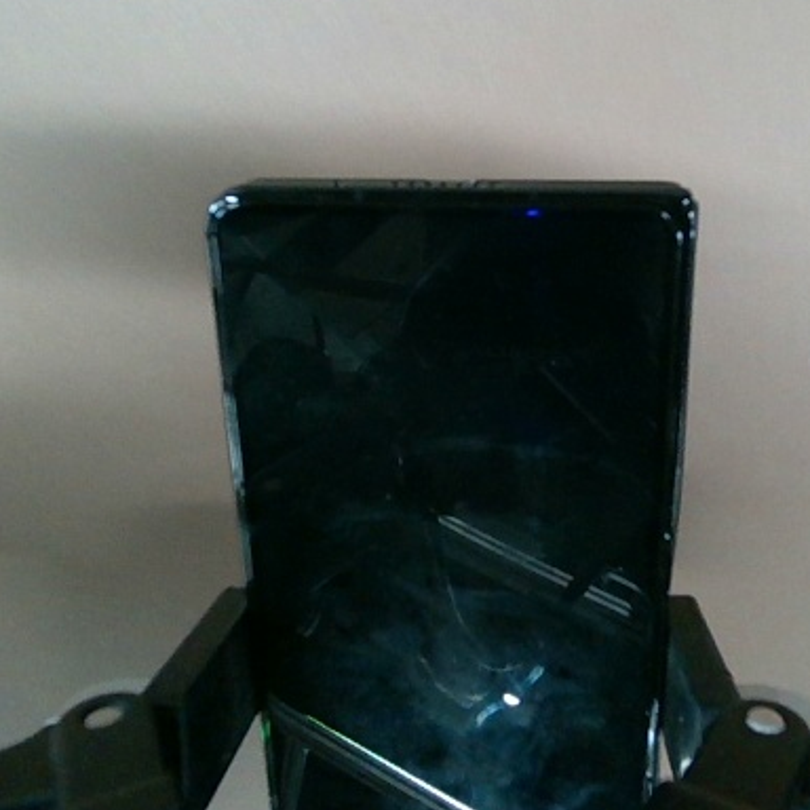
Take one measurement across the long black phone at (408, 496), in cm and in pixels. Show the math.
True size ~ 6.9 cm
Endpoints: (237, 496), (676, 496)
Size in pixels = 676 - 237 = 439 px
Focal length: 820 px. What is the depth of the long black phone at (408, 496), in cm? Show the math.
Depth = focal length * true size / size in pixels = 820 * 6.9 / 439 = 12.9 cm
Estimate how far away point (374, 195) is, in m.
0.11
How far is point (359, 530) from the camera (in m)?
0.13
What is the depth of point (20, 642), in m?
0.20
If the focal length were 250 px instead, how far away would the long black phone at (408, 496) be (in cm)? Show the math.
Depth = focal length * true size / size in pixels = 250 * 6.9 / 439 = 3.9 cm
